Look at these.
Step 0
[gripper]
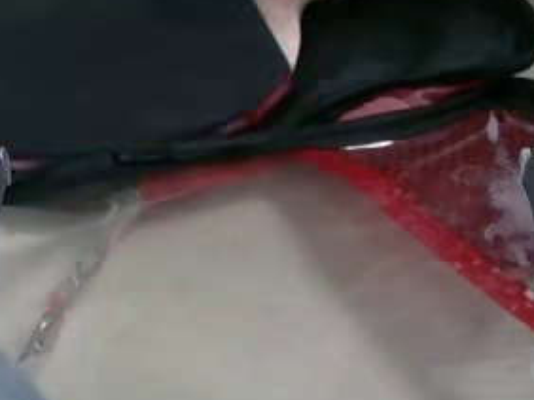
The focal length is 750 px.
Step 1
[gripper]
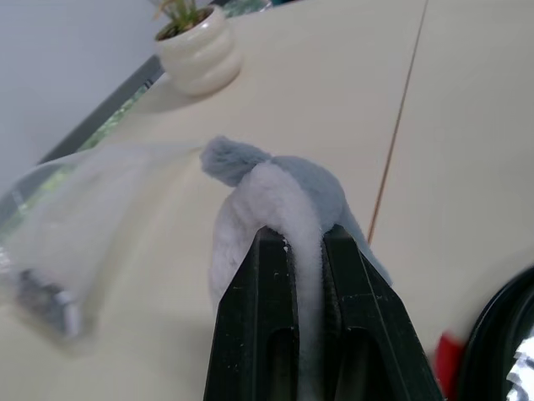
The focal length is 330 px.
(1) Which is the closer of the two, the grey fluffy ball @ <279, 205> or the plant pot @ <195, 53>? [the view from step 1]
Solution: The grey fluffy ball
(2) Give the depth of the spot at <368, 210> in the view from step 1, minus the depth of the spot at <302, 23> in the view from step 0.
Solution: -3.4 in
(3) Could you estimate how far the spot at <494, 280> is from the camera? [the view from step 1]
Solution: 6.2 in
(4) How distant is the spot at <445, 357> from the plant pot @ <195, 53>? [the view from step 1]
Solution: 15.5 in
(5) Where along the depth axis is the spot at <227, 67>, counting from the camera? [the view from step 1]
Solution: 17.0 in
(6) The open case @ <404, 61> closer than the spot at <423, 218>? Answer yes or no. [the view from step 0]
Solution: No
